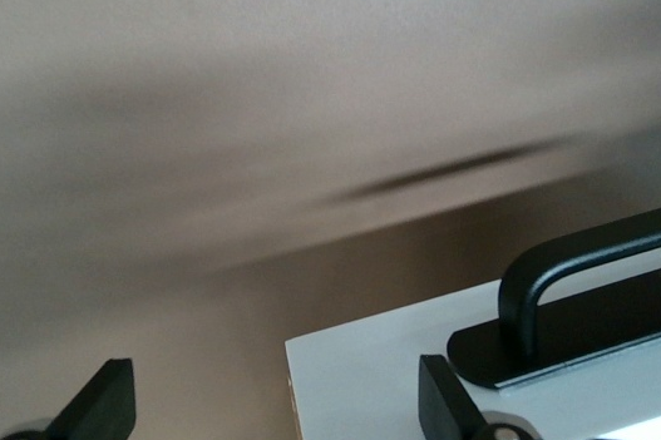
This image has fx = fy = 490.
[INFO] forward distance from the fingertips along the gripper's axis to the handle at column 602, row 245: 8 mm.
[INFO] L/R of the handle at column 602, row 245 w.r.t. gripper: Right.
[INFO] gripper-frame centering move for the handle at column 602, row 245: 112 mm to the right / 40 mm up.
